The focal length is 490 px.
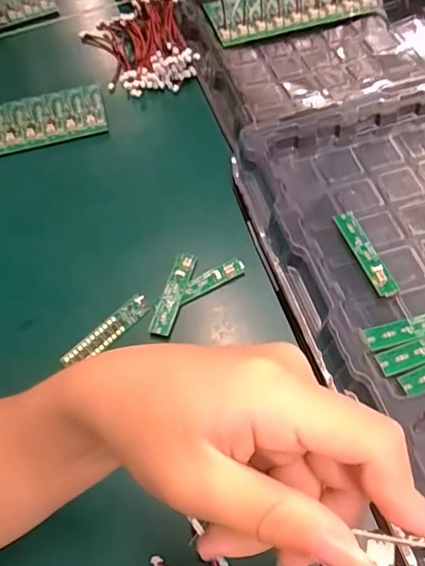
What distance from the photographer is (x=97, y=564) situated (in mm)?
327

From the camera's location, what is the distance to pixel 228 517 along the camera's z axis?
14.0 centimetres

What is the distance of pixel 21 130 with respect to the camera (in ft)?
1.817

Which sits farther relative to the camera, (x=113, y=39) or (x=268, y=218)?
(x=113, y=39)

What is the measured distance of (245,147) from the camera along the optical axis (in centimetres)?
44.8

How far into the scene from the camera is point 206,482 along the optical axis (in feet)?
0.466

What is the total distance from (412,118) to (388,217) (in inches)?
4.59

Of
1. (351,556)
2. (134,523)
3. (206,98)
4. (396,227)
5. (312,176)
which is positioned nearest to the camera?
(351,556)

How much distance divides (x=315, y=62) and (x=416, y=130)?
168 millimetres

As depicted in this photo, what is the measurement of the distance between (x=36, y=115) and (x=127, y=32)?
16.5cm

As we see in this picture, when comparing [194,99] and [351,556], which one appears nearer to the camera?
[351,556]

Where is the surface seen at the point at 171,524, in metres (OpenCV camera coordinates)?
(-0.028, 0.167, 0.326)

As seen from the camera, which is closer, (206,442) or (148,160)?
(206,442)

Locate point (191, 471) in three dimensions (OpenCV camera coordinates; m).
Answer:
(-0.006, 0.057, 0.144)

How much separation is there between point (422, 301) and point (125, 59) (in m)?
0.462

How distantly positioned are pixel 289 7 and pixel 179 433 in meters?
0.603

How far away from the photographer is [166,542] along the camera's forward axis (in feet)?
1.055

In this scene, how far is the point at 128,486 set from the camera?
344 mm

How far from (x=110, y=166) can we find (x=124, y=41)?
17.9 centimetres

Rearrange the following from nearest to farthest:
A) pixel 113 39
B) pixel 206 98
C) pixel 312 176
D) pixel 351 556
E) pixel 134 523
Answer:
pixel 351 556
pixel 134 523
pixel 312 176
pixel 206 98
pixel 113 39

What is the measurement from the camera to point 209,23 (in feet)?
1.956

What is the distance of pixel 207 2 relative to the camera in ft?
2.063

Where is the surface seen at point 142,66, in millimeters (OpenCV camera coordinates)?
(-79, -244, 590)
